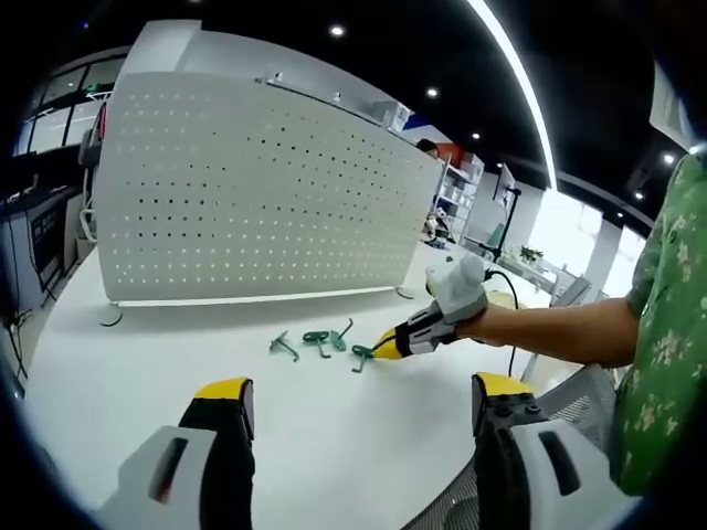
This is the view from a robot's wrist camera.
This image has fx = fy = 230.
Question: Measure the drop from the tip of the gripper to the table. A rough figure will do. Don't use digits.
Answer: one hundred sixty millimetres

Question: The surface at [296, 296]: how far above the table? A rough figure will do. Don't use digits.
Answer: zero millimetres

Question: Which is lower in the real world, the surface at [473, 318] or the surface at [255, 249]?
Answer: the surface at [255, 249]

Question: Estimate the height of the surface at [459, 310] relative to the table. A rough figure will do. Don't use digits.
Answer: one hundred forty-four millimetres

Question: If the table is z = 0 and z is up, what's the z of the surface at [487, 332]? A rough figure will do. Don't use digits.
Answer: one hundred twenty-seven millimetres

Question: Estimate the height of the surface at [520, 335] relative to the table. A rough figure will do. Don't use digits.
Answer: one hundred forty-four millimetres

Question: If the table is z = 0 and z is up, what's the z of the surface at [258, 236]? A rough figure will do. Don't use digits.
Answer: one hundred twenty-seven millimetres

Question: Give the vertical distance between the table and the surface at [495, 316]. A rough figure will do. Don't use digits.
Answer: one hundred forty-nine millimetres

